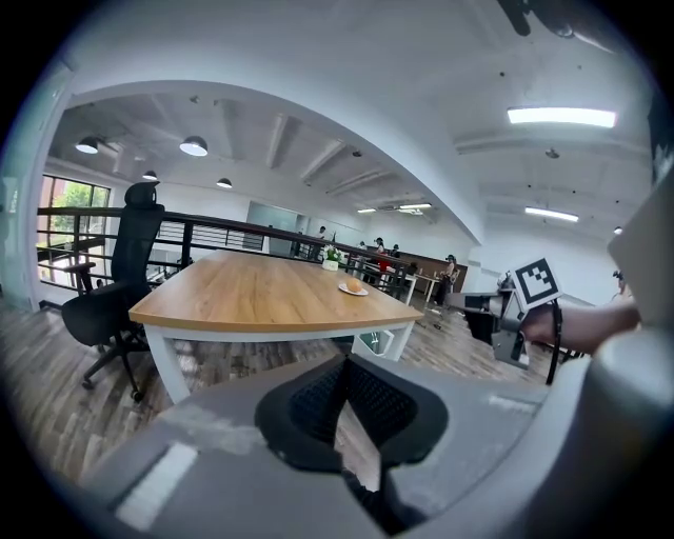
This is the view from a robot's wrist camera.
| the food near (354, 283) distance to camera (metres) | 0.78 |
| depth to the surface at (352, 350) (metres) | 1.47 |
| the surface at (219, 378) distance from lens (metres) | 0.78 |
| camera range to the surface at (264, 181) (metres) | 5.41 |
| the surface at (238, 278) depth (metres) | 0.58 |
